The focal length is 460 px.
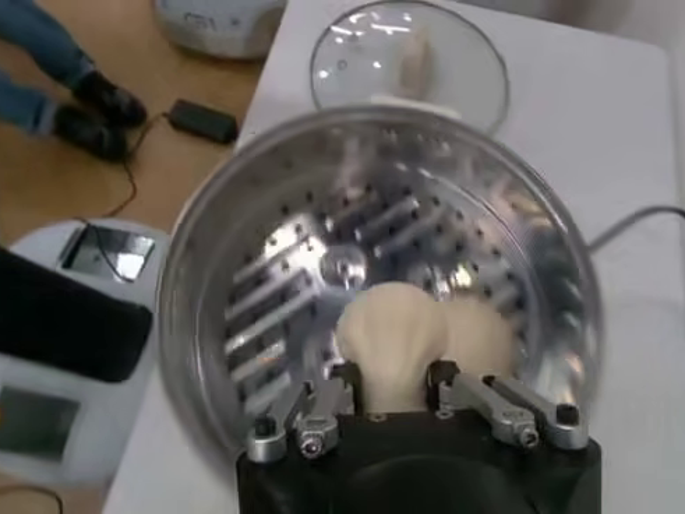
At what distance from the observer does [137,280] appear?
42.90 inches

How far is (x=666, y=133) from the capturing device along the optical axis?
24.22 inches

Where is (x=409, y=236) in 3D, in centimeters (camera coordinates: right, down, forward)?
(5.7, -1.7, 38.7)

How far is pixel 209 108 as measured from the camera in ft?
4.962

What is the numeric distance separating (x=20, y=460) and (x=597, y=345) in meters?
1.045

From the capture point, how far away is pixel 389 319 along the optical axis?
0.233 metres

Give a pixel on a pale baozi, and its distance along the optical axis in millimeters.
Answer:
(388, 328), 231 millimeters

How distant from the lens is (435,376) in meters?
0.214

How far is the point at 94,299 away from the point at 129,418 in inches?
9.71

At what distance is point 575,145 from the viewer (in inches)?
24.10

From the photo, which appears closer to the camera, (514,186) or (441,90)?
(514,186)

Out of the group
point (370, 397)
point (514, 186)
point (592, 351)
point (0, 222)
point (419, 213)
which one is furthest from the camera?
point (0, 222)

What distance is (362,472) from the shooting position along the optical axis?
0.131 meters

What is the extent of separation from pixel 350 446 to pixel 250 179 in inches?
10.06

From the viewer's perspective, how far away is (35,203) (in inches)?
55.20

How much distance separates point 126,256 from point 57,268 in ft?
0.463

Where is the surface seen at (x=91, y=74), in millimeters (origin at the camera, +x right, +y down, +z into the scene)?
(-741, -538, 1406)

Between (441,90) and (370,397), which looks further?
(441,90)
